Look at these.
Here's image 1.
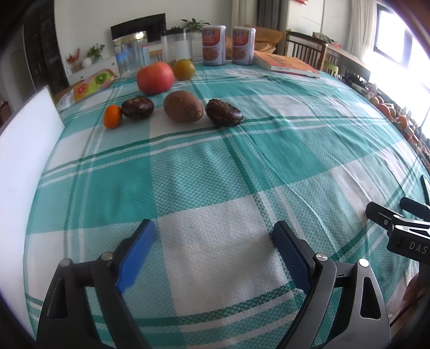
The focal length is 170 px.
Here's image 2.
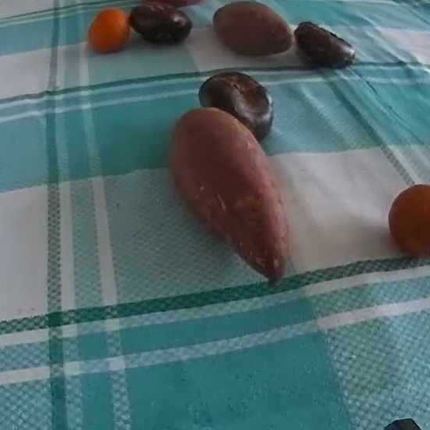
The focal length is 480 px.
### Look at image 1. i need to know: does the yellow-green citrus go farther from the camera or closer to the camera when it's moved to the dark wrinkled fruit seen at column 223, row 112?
closer

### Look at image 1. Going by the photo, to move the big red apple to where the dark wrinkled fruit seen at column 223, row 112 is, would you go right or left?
right

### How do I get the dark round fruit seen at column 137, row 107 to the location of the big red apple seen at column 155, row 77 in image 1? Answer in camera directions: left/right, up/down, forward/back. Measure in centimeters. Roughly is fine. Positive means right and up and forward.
(+0, +7, +4)

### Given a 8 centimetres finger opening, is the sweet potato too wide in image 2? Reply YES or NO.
NO

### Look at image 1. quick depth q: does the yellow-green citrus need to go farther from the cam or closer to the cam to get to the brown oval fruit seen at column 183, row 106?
closer

